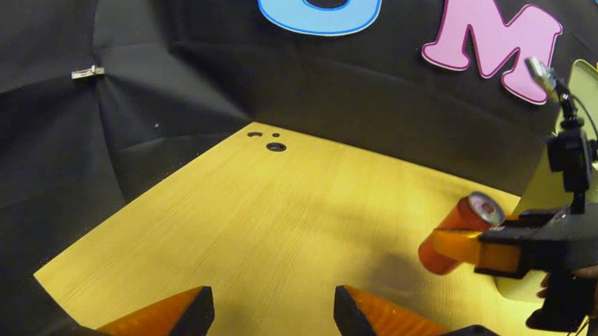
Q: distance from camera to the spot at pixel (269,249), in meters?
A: ~0.383 m.
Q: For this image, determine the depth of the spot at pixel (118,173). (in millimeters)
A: ~660 mm.
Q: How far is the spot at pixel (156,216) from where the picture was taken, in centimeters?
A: ~40.0 cm.
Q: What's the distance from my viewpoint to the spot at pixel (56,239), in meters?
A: ~0.474 m.
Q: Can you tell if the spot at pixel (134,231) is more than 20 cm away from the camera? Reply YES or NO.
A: YES.
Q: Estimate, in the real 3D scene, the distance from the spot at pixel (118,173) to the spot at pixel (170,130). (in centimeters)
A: ~23.5 cm.
